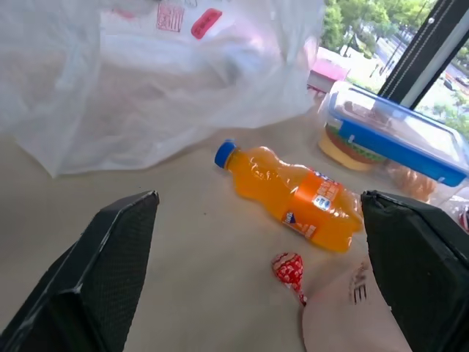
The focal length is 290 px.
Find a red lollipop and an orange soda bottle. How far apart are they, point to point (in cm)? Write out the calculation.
Red lollipop: pixel (287, 264), depth ≈ 23.3 cm
Orange soda bottle: pixel (313, 204), depth ≈ 25.3 cm
Offset across the image ≈ 5.3 cm
Depth offset = 25.3 − 23.3 = 2.0 cm
Distance = √(offset across the image² + depth offset²) = √(5.3² + 2.0²) = 5.7 cm
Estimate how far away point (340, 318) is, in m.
0.172
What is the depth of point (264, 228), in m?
0.273
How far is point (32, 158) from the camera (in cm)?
24.7
